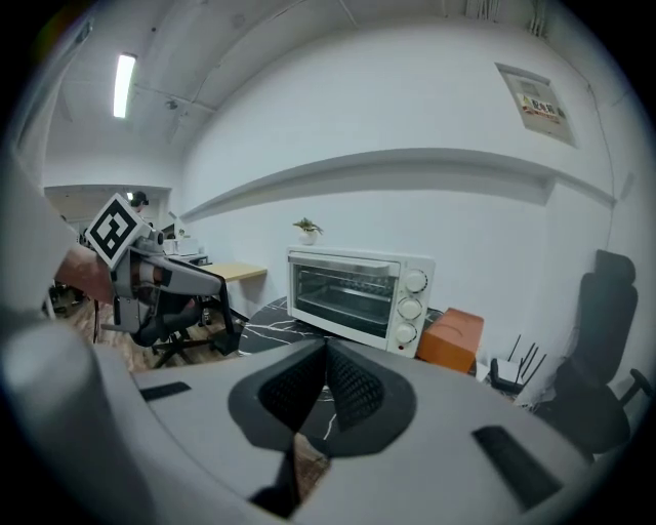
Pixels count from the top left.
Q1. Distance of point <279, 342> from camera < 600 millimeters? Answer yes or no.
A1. yes

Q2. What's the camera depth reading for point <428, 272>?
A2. 287 millimeters

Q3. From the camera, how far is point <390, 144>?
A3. 619 millimeters

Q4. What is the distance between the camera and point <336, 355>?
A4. 90 millimeters

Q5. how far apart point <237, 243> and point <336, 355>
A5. 1804 millimeters

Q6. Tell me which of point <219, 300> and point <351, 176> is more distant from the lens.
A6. point <219, 300>

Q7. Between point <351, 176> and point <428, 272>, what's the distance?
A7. 828 millimeters

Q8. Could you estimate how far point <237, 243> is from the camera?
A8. 1545 millimeters

